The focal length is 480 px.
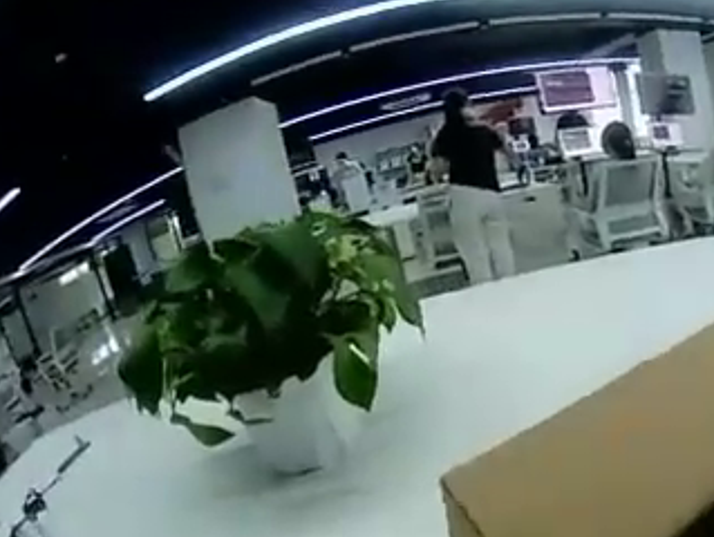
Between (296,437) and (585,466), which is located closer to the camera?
(585,466)

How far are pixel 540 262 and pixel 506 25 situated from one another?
3221 mm

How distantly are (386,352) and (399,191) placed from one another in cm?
500.8

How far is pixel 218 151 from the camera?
5465mm

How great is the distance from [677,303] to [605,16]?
5.125 meters

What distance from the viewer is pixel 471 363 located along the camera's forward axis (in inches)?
26.47

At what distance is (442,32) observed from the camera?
4689 mm

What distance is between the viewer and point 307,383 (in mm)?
500

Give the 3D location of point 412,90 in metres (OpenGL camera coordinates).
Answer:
(0.571, 2.298, -5.776)

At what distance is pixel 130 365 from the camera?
1.404 feet

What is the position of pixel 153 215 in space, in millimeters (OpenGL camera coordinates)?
(-2636, 767, -5630)

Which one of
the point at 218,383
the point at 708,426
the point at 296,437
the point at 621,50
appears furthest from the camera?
the point at 621,50

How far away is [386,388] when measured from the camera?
691mm

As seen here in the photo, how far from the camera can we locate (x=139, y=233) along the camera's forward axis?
18.498 ft

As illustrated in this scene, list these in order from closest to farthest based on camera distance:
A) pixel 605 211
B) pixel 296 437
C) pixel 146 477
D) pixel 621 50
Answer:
pixel 296 437 < pixel 146 477 < pixel 605 211 < pixel 621 50

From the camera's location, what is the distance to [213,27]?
350.9 cm

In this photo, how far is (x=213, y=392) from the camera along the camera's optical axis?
1.501 ft

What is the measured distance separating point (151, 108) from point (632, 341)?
543.0 cm

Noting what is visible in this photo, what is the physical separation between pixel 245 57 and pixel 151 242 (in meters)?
2.536

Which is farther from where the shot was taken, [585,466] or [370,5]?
[370,5]

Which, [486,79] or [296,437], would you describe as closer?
[296,437]

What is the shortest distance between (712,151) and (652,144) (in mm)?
713

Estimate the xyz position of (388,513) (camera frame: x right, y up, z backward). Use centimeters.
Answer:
(2.1, -23.3, -41.2)
